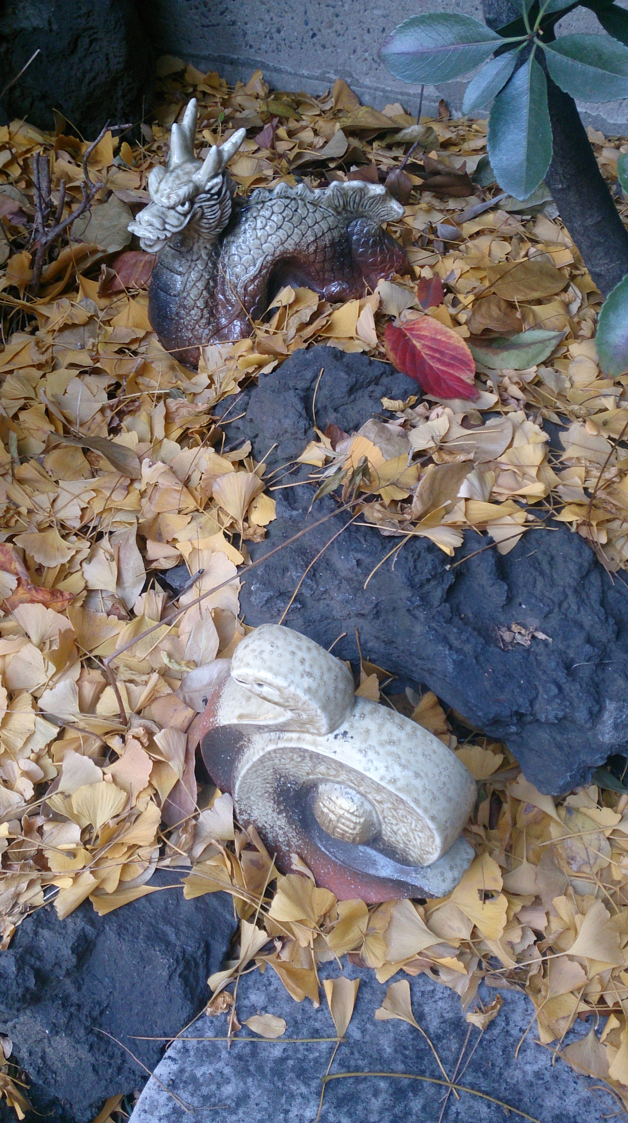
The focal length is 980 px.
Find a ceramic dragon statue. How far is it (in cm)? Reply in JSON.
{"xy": [251, 244], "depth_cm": 117.4}
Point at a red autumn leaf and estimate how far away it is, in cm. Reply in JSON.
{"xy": [433, 357], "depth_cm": 111.1}
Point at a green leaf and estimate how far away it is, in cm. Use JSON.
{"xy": [520, 131], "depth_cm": 86.2}
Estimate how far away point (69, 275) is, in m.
1.366
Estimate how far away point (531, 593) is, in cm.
96.9
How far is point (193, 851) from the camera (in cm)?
98.4
